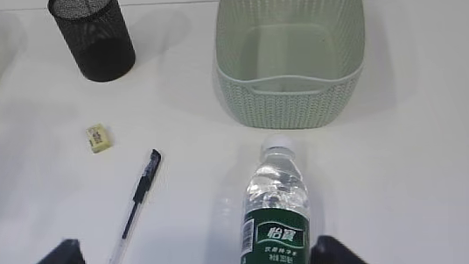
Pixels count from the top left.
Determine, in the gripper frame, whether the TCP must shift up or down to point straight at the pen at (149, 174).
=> down
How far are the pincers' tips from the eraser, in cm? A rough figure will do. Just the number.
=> 41
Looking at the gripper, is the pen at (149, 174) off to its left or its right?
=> left
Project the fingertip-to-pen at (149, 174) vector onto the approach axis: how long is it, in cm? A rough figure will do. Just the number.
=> 33
